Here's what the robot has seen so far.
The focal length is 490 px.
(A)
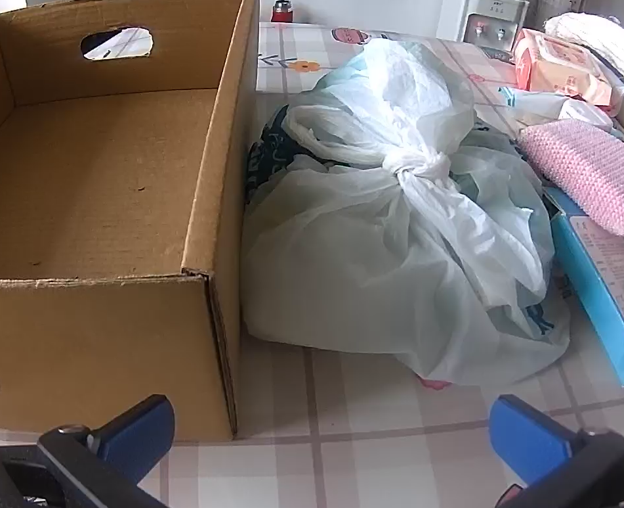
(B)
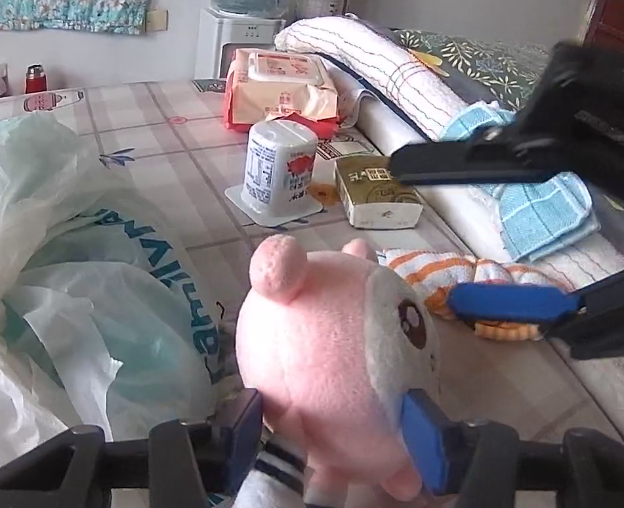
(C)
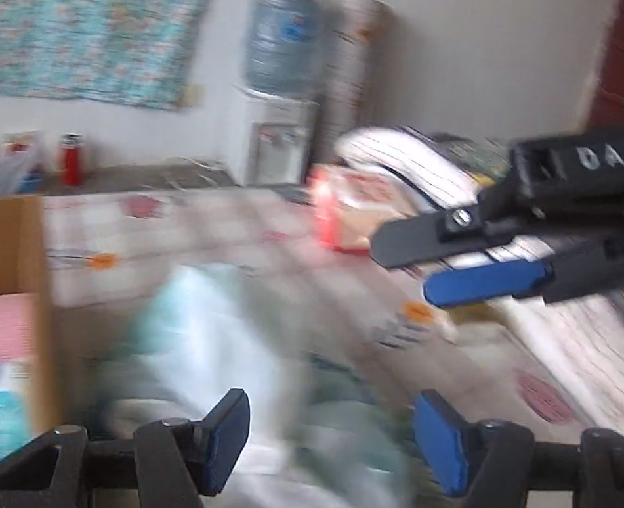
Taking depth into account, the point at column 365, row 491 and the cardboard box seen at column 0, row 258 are 36.5 centimetres apart.
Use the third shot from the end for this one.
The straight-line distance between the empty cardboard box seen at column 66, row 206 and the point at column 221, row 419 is 23.3 centimetres.
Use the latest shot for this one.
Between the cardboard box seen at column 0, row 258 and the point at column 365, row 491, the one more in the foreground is the point at column 365, row 491.
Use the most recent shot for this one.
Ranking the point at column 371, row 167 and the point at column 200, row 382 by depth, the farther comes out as the point at column 371, row 167.
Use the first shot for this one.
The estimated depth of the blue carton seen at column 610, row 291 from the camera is 25.3 centimetres.
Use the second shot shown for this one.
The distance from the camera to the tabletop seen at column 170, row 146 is 46.1 centimetres.
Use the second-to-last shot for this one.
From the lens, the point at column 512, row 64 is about 59.4 centimetres away.
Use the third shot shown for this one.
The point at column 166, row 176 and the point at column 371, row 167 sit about 137.6 centimetres from each other.
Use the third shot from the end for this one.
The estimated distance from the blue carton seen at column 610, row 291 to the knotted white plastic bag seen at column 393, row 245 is 13.7 centimetres.
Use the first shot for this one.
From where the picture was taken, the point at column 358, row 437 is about 23.5 centimetres away.
